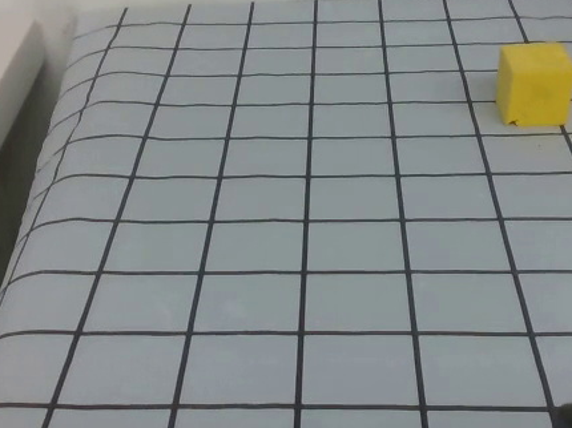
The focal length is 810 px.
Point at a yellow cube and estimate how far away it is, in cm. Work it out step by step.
Pixel: (535, 69)
Edge pixels: (535, 43), (535, 125)
Span in the image = 125 - 43 = 82 px
True span ≈ 4.5 cm
Distance from the camera = focal length × true span / span in the image = 810 × 4.5 / 82 = 44.5 cm
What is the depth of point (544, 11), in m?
0.56
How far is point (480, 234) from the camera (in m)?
0.38
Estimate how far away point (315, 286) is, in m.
0.35
